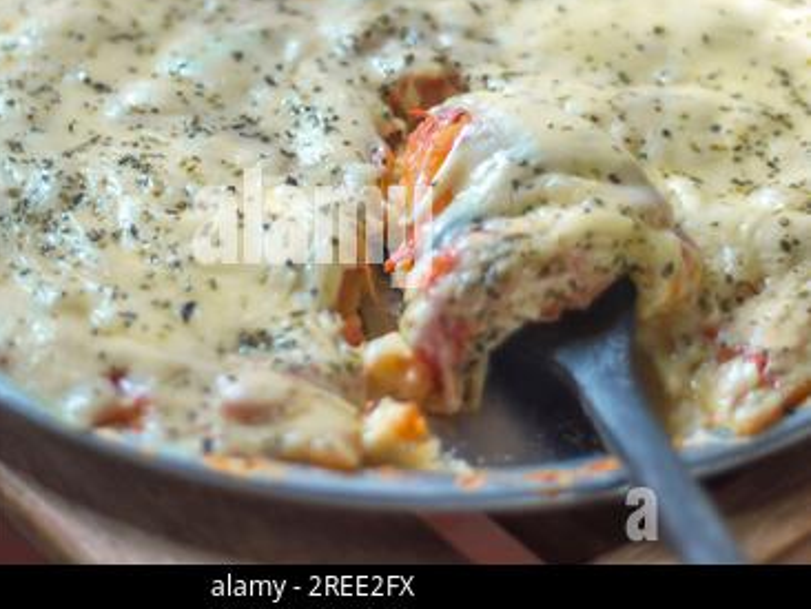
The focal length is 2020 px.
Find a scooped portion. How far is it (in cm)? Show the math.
Position in the image: (519, 235)
Endpoints: (368, 364), (625, 151)
Span in pixels = sqrt((625 - 368)^2 + (364 - 151)^2) = 334 px
Real span ≈ 9.3 cm
Distance = focal length * real span / span in pixels = 2020 * 9.3 / 334 = 56.2 cm
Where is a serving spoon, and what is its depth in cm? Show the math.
Position in the image: (628, 417)
Endpoints: (566, 315), (719, 563)
Span in pixels = sqrt((719 - 566)^2 + (563 - 315)^2) = 291 px
Real span ≈ 7.6 cm
Distance = focal length * real span / span in pixels = 2020 * 7.6 / 291 = 52.8 cm
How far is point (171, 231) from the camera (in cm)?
58.5
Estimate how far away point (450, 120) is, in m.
0.606
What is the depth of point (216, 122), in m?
0.630
